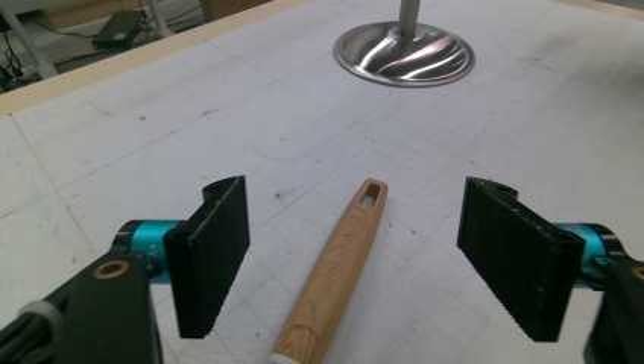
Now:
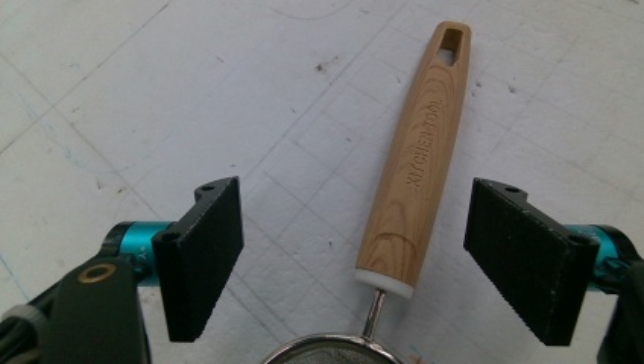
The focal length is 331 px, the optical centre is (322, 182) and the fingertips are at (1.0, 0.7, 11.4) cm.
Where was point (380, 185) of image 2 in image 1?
[303, 289]
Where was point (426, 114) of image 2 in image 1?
[343, 240]
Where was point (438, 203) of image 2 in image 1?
[344, 309]
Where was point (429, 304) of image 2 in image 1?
out of view
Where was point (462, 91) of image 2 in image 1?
[375, 228]
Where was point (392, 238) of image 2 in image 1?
[302, 329]
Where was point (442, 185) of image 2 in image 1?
[349, 295]
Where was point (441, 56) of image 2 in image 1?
[366, 201]
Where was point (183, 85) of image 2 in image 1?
[170, 191]
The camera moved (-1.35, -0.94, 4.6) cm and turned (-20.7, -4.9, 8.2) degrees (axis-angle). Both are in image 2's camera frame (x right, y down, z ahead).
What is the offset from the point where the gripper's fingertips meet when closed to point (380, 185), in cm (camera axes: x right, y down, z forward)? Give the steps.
Match in image 1: (303, 289)
Lens distortion: small
Without the rotation = (303, 289) rotated by (20.7, 4.9, -8.2) degrees = (338, 166)
Shift in x = 338 - 380 = -42 px
Pixels from centre = 338 - 322 = 16 px
Depth = (focal length * move right - pixels from centre * move ahead) / shift = (331 * (-1.35) - 16 * 4.6) / (-42) = (-446.85 - 73.6) / (-42) = -520.45 / (-42) = 12.4 cm
Right of the camera = (x - centre x) * depth / focal length = (380 - 322) * 12.4 / 331 = 2.2 cm
Down from the camera = (y - centre y) * depth / focal length = (185 - 182) * 12.4 / 331 = 0.1 cm
Offset = (right, down, depth) - fingertips = (2.2, 0.1, 12.4) - (1.0, 0.7, 11.4) = (1.2, -0.6, 1.0) cm
Is that point where the fingertips would close? maybe
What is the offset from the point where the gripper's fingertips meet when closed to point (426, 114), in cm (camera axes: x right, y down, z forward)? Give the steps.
Match in image 1: (343, 240)
Lens distortion: small
Without the rotation = (343, 240) rotated by (20.7, 4.9, -8.2) degrees = (372, 114)
Shift in x = 372 - 426 = -54 px
Pixels from centre = 372 - 322 = 50 px
Depth = (focal length * move right - pixels from centre * move ahead) / shift = (331 * (-1.35) - 50 * 4.6) / (-54) = (-446.85 - 230) / (-54) = -676.85 / (-54) = 12.5 cm
Right of the camera = (x - centre x) * depth / focal length = (426 - 322) * 12.5 / 331 = 3.9 cm
Down from the camera = (y - centre y) * depth / focal length = (114 - 182) * 12.5 / 331 = -2.6 cm
Offset = (right, down, depth) - fingertips = (3.9, -2.6, 12.5) - (1.0, 0.7, 11.4) = (2.9, -3.3, 1.1) cm
Is that point where the fingertips would close? no
